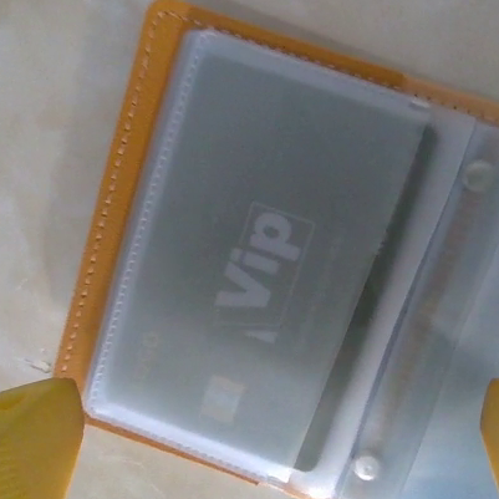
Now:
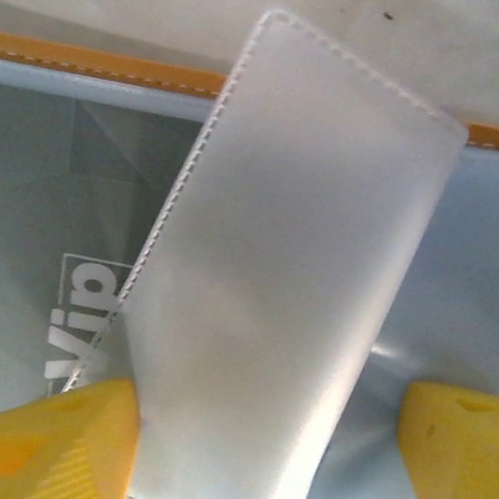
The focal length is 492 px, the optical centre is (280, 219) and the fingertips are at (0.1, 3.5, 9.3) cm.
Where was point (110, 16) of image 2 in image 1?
[312, 15]
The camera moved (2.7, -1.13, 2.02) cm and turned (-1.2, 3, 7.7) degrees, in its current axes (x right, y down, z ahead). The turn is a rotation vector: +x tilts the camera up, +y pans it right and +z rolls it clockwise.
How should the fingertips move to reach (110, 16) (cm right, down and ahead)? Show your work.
Same point in image 1: (312, 15)
Lens distortion: small
With the camera's turn undone = (312, 15) rotated by (1.2, -3, -7.7) degrees = (258, 2)
Parallax in x = 258 - 110 = 148 px
Pixels from centre = 258 - 280 = -22 px
Depth = (focal length · move right - pixels from centre · move ahead) / parallax = (492 · 2.7 - (-22) · 2.02) / 148 = (1328.4 - (-44.44)) / 148 = 1372.84 / 148 = 9.3 cm
Right of the camera = (x - centre x) · depth / focal length = (110 - 280) · 9.3 / 492 = -3.2 cm
Down from the camera = (y - centre y) · depth / focal length = (16 - 219) · 9.3 / 492 = -3.8 cm
Offset = (right, down, depth) - fingertips = (-3.2, -3.8, 9.3) - (0.1, 3.5, 9.3) = (-3.3, -7.3, 0.0) cm
Would closing now pinch that exact spot? no
